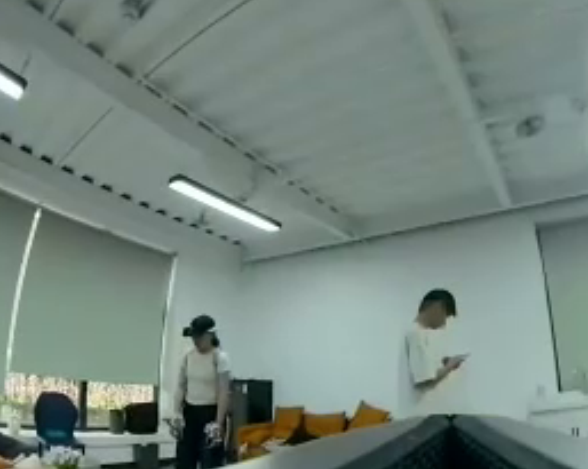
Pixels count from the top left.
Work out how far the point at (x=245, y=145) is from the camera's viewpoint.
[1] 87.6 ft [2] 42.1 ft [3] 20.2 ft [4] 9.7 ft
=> 4
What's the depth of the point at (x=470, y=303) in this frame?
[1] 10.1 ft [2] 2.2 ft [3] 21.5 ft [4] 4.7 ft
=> 1
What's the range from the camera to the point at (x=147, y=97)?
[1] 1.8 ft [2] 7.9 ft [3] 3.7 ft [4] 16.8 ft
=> 2
